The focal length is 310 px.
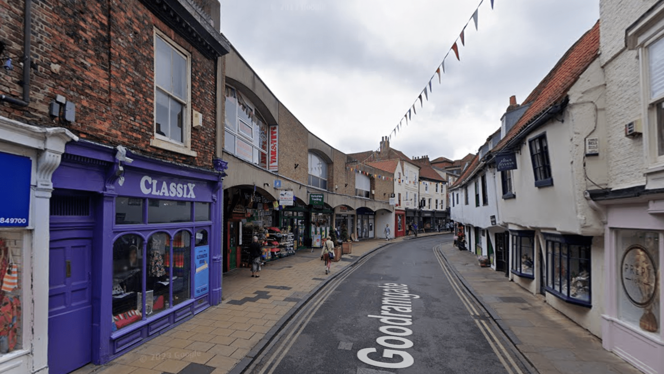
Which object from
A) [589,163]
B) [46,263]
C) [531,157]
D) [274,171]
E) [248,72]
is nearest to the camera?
[46,263]

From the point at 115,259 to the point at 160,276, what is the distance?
132 cm

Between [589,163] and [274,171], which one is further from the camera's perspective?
[274,171]

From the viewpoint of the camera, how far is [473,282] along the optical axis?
1298 centimetres

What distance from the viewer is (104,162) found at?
552cm

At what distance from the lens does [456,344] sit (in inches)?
267

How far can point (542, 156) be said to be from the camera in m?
8.89

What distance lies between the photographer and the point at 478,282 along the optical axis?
1296 cm

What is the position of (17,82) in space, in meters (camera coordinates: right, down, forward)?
(-4.38, -1.46, 4.36)

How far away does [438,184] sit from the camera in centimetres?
5156

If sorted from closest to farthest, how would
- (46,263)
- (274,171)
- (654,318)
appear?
1. (46,263)
2. (654,318)
3. (274,171)

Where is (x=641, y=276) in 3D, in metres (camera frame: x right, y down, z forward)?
(5.87, 1.69, 5.93)

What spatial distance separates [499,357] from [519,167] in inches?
262

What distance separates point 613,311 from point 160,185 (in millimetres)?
9887

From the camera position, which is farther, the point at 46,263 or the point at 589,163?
the point at 589,163

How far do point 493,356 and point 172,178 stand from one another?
7.88m

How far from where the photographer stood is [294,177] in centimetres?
1883

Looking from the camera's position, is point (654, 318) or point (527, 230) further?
point (527, 230)

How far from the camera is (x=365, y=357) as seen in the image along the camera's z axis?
6059mm

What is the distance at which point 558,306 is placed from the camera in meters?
8.90

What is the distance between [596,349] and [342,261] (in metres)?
12.6

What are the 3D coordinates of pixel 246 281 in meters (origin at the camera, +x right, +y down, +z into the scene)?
(-3.27, 3.61, 11.99)

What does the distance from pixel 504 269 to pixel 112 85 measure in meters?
16.4
